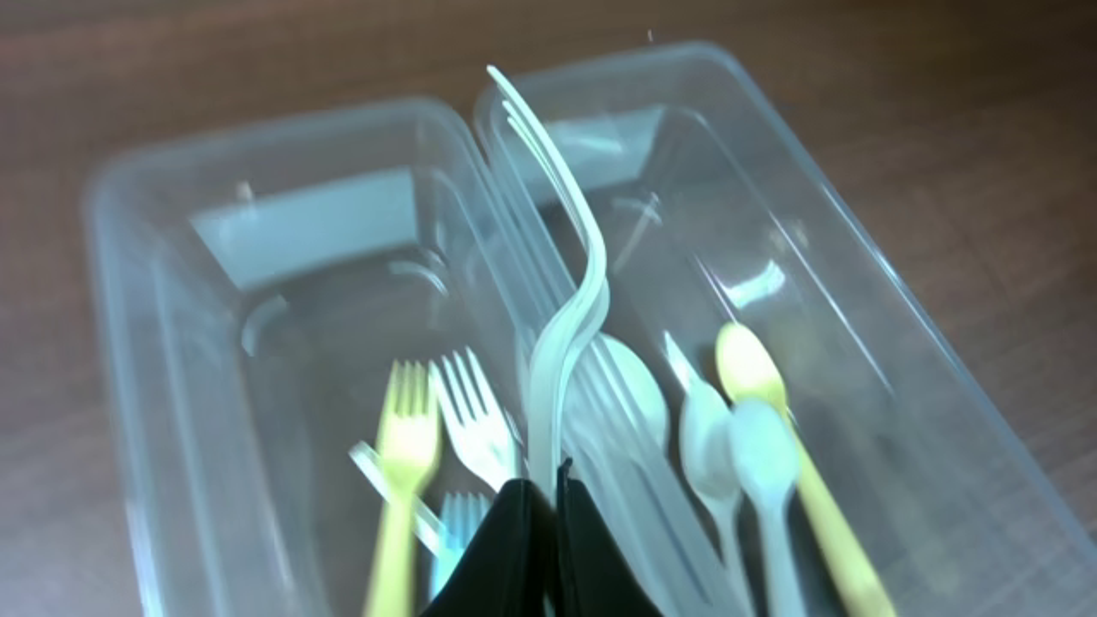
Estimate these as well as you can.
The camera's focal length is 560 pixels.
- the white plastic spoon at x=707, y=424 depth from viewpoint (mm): 291
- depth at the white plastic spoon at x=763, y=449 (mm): 275
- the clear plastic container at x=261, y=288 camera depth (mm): 282
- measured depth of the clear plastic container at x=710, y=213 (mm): 350
